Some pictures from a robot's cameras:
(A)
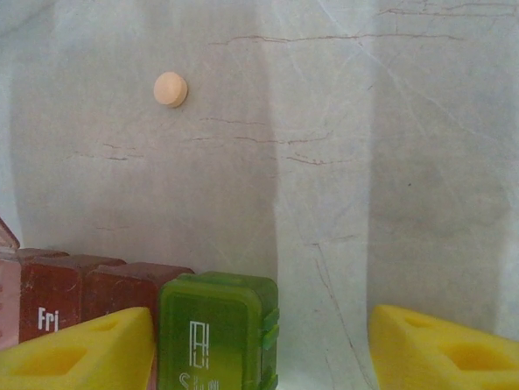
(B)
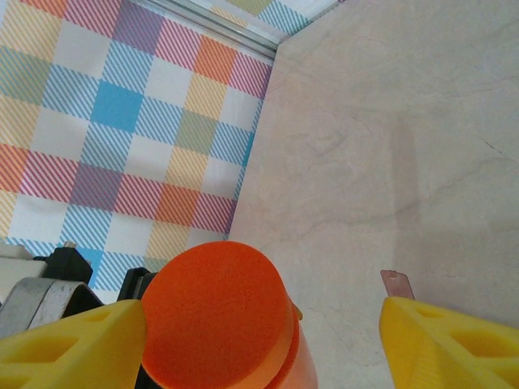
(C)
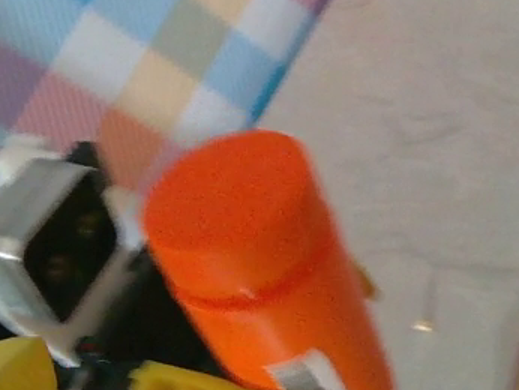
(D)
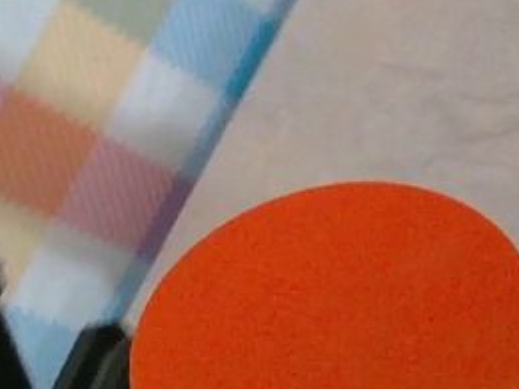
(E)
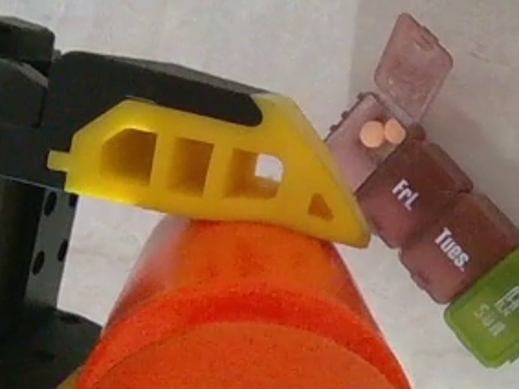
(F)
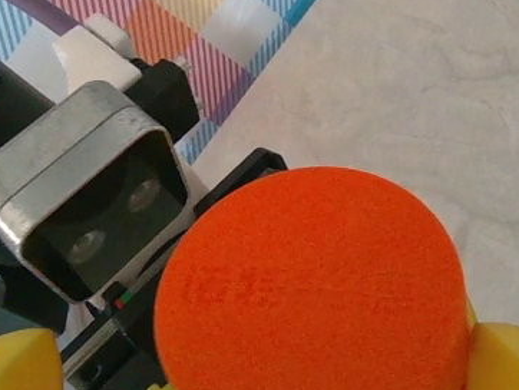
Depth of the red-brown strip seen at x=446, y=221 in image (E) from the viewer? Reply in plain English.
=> From the lens, the red-brown strip seen at x=446, y=221 in image (E) is about 27.8 cm away.
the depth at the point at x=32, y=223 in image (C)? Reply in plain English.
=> The camera sees the point at x=32, y=223 in image (C) at a depth of 17.9 cm.
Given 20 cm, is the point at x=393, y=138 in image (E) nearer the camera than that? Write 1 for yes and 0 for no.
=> 0
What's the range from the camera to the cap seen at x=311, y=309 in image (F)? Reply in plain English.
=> The camera depth at the cap seen at x=311, y=309 in image (F) is 8.6 cm.
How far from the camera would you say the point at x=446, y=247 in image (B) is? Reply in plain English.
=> The camera sees the point at x=446, y=247 in image (B) at a depth of 27.8 cm.
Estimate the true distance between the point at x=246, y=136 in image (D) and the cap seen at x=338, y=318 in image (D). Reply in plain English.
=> Measured in 3D, the distance from the point at x=246, y=136 in image (D) to the cap seen at x=338, y=318 in image (D) is 58.1 cm.
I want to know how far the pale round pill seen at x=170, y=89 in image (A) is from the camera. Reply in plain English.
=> In camera coordinates, the pale round pill seen at x=170, y=89 in image (A) has a depth of 11.5 cm.
